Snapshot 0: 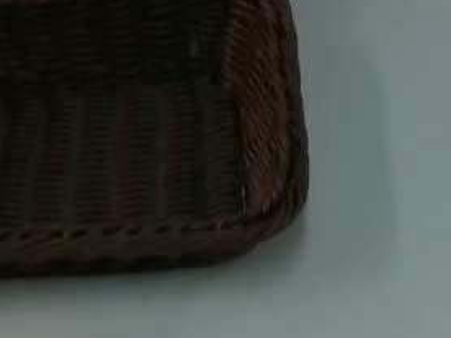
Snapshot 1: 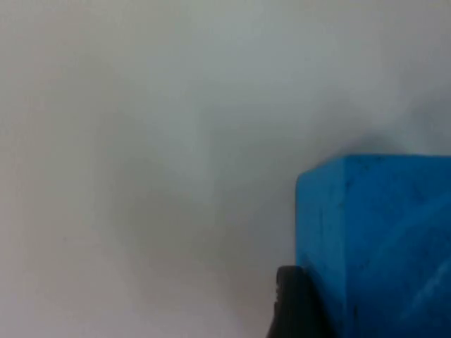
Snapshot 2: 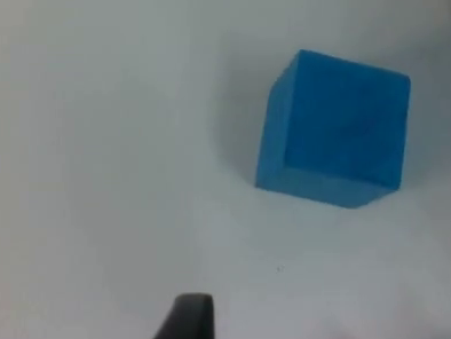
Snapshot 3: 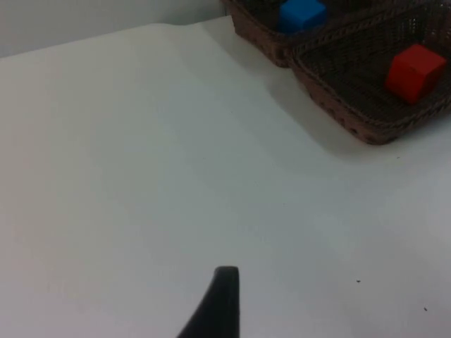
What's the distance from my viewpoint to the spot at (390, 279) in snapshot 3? 42.9 cm
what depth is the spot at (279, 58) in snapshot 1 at 14.4 cm
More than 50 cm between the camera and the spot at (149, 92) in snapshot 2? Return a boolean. false
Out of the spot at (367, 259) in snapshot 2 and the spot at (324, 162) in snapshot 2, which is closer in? the spot at (324, 162) in snapshot 2
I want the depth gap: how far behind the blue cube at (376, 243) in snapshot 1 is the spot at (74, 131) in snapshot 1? 4.9 cm
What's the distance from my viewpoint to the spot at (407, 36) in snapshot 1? 14.9 cm
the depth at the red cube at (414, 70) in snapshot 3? 54.6 cm
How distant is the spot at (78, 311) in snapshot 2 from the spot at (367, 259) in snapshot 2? 13.0 cm
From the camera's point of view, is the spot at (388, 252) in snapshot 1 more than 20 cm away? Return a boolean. false
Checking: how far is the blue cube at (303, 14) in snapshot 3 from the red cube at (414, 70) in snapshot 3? 18.2 cm
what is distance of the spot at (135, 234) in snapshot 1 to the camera 13.5 cm
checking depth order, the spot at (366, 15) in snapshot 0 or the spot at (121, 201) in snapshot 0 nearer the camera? the spot at (121, 201) in snapshot 0
